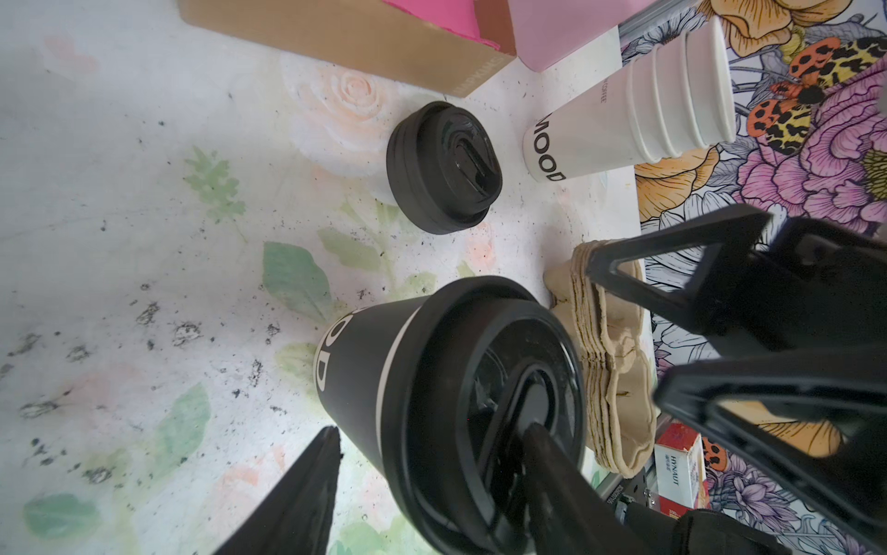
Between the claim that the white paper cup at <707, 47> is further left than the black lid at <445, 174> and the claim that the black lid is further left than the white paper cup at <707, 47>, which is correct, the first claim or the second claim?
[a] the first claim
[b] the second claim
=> [b]
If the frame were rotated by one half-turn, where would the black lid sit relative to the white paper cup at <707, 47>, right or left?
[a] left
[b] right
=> [b]
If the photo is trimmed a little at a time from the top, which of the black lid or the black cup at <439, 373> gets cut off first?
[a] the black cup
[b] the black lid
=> [b]
